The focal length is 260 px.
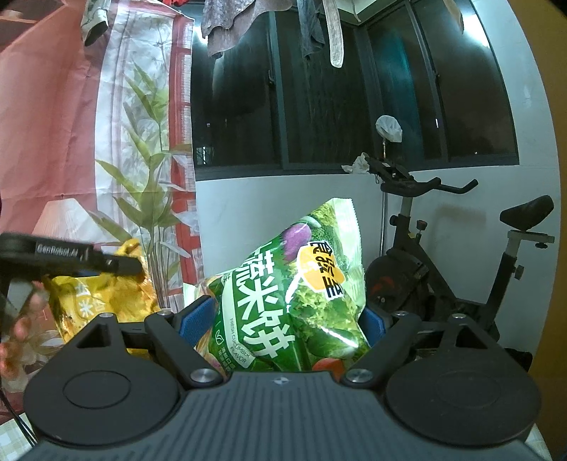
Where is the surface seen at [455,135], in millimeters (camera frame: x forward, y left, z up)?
(1167, -975, 555)

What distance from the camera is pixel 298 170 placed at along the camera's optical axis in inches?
57.02

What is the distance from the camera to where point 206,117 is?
1.297 meters

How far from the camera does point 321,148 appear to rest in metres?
1.572

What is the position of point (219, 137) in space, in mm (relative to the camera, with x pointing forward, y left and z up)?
(1341, 335, 526)

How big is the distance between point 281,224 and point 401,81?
134.1 cm

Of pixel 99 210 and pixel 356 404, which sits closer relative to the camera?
pixel 356 404

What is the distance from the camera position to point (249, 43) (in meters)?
1.331

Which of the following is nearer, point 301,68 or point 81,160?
point 81,160

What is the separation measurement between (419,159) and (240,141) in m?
1.122

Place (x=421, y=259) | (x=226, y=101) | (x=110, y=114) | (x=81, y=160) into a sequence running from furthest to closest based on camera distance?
(x=226, y=101) → (x=421, y=259) → (x=110, y=114) → (x=81, y=160)

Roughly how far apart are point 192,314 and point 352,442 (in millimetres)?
84

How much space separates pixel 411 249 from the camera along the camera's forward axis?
1.151 m

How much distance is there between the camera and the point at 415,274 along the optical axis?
110.3 cm

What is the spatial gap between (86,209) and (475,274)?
1.550 meters

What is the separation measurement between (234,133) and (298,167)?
0.405 metres

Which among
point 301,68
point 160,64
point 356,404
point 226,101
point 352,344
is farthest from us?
point 301,68

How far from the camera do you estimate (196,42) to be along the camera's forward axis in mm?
1143

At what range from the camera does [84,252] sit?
0.167 metres

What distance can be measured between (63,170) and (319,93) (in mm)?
1566

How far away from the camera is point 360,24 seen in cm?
152.8

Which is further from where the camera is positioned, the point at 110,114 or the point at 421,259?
the point at 421,259

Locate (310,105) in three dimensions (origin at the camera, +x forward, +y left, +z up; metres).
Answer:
(1.556, -0.192, 0.833)
